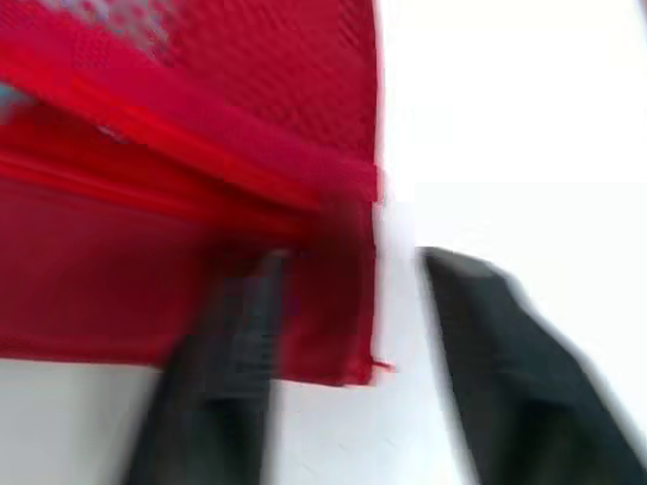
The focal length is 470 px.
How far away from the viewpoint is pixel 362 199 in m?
0.117

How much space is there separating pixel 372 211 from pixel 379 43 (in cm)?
6.6

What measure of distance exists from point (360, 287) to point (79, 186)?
6.3cm

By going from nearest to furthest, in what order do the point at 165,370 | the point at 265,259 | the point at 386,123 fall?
the point at 165,370 → the point at 265,259 → the point at 386,123

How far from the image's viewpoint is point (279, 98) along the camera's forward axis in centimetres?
11.9

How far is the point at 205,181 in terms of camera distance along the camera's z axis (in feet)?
0.337

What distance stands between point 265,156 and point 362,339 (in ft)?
0.153

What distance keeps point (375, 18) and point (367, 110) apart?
0.044 meters

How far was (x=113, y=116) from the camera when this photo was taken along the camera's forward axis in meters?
0.089

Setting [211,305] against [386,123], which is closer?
[211,305]

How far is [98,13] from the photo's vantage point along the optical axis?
93 millimetres

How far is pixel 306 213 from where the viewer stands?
4.35 inches

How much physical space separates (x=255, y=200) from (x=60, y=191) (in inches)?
1.61

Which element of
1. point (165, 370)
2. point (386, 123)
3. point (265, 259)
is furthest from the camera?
point (386, 123)

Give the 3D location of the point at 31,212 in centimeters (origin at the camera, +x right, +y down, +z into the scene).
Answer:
(-5.5, -0.6, 8.4)

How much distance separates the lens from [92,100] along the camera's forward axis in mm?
87

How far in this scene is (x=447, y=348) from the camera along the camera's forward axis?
8.6 centimetres

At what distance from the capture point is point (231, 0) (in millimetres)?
118

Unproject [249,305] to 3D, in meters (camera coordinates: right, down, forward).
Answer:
(-0.011, 0.009, 0.071)

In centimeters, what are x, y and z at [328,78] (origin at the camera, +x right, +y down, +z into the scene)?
(0.1, -4.6, 12.9)

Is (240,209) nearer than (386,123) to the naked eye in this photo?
Yes

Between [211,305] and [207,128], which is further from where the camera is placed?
[207,128]

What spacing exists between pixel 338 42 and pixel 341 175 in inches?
1.80
